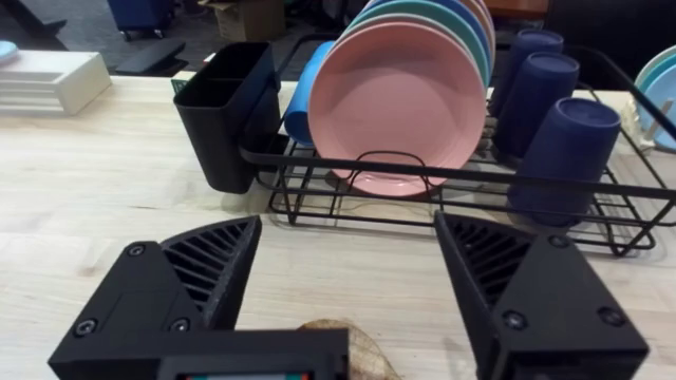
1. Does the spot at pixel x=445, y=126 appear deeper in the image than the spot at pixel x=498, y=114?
No.
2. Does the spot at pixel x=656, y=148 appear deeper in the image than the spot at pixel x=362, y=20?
Yes.
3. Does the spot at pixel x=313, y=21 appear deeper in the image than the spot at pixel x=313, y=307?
Yes.
